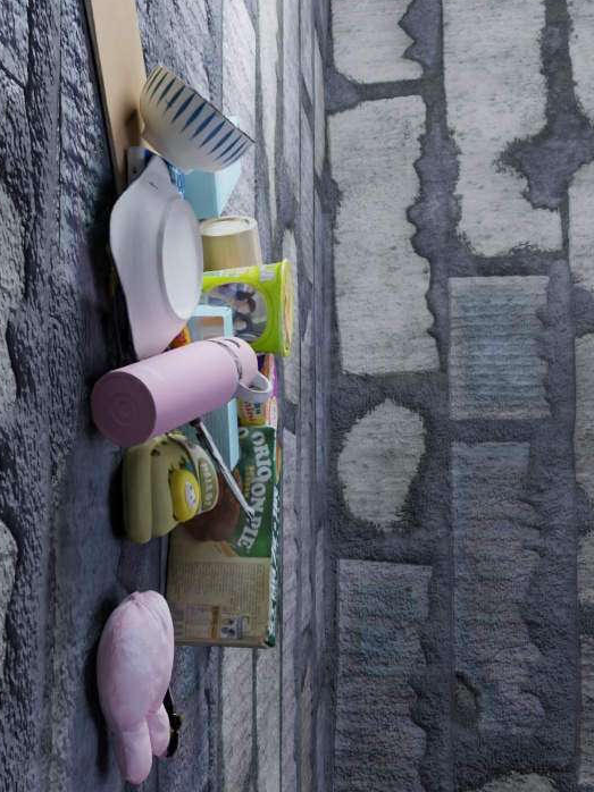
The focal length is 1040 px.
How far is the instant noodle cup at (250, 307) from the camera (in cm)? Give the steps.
Opposite edges: (285, 259), (285, 356)
Real size ~ 11.1 cm
Apparent size = 356 - 259 = 97 px
Depth = focal length * real size / apparent size = 1040 * 11.1 / 97 = 119.0 cm
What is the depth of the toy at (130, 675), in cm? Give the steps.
Opposite edges: (138, 592), (129, 782)
Real size ~ 16.4 cm
Apparent size = sqrt((138 - 129)**2 + (782 - 592)**2) = 190 px
Depth = focal length * real size / apparent size = 1040 * 16.4 / 190 = 89.8 cm
